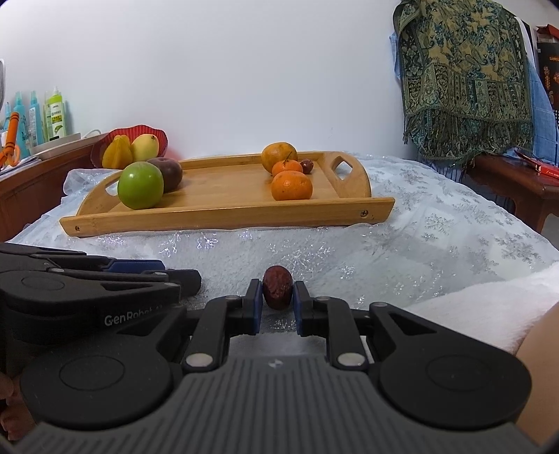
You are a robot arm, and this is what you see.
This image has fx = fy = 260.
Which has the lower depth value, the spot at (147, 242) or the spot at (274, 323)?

The spot at (274, 323).

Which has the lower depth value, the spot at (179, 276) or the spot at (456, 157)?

The spot at (179, 276).

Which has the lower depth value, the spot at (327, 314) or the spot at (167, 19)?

The spot at (327, 314).

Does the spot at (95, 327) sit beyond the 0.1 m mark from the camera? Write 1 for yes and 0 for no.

0

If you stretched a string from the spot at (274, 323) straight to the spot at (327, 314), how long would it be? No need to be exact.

0.05 m.

